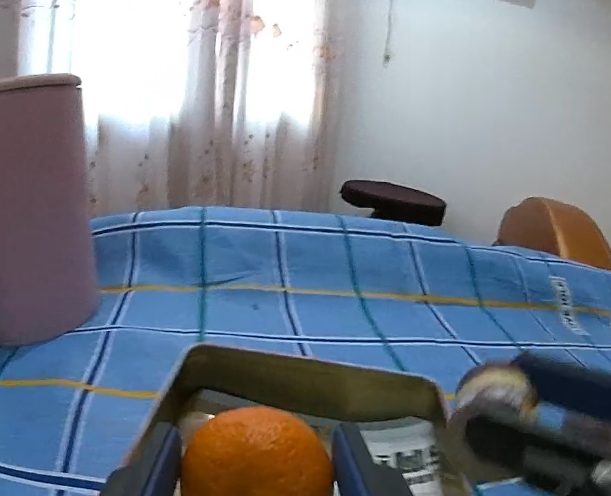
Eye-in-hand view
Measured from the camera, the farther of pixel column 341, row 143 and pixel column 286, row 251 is pixel column 341, row 143.
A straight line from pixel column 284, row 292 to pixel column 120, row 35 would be 1.01m long.
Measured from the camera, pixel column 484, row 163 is 2.38m away.
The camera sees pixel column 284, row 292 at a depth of 0.39m.
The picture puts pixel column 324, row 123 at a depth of 2.38m.
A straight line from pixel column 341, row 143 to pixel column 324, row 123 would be 0.28m long.
